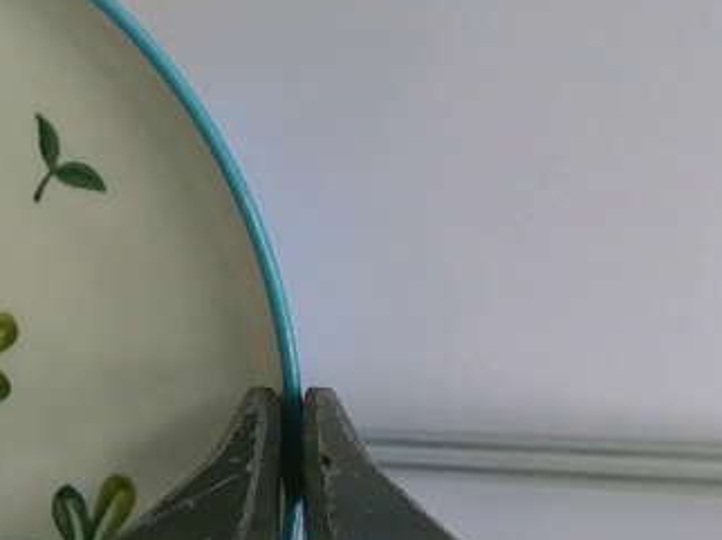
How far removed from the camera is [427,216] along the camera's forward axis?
0.684 meters

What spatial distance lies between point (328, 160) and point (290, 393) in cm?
54.3

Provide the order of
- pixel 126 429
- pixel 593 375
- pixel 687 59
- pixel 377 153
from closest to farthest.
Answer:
pixel 126 429
pixel 687 59
pixel 377 153
pixel 593 375

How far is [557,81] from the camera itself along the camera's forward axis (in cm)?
60.5

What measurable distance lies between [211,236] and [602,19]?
0.477m

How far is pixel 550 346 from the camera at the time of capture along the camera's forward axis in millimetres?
727

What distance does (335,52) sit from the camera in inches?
24.62

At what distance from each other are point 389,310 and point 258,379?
1.915 feet

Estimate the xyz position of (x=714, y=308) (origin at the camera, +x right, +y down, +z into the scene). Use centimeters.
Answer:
(26.6, 2.9, 67.5)

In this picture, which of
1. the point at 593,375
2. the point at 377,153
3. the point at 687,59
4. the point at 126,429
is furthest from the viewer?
the point at 593,375

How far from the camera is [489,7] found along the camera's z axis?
0.586 m

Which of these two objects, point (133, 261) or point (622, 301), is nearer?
point (133, 261)

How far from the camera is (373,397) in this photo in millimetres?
799

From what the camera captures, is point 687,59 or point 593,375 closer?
point 687,59

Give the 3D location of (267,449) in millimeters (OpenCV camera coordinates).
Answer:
(-12, 23, 113)

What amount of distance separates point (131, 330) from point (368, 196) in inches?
20.74

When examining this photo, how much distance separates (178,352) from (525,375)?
2.016ft

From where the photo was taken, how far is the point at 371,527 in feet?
0.287

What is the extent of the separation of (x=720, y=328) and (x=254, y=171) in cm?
38.0

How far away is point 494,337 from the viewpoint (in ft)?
2.411

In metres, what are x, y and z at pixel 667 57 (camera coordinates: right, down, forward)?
(0.198, -0.138, 0.581)

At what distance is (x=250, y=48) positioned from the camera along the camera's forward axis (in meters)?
0.636
